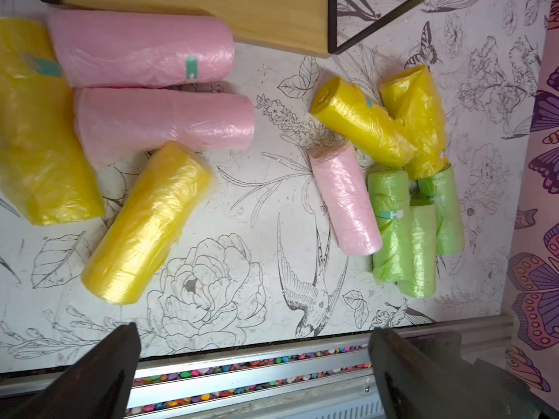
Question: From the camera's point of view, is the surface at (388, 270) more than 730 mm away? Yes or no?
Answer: no

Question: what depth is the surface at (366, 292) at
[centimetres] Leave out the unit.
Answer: 39.8

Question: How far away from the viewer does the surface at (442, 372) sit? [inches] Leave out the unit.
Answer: 3.1

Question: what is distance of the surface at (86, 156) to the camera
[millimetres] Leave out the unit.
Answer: 175

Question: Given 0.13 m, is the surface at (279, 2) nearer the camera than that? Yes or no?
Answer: no

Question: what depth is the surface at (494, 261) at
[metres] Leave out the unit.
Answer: 0.569

